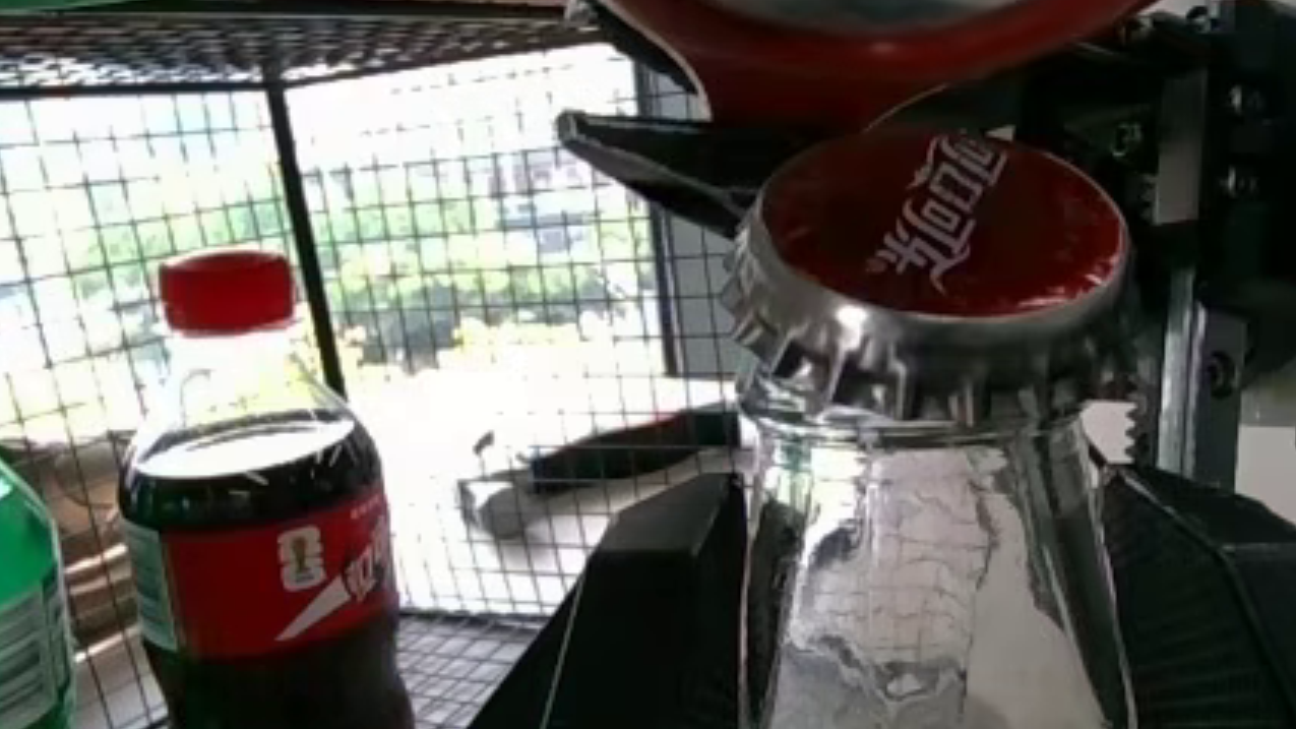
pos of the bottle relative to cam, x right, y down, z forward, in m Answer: [-0.133, 0.020, 0.282]
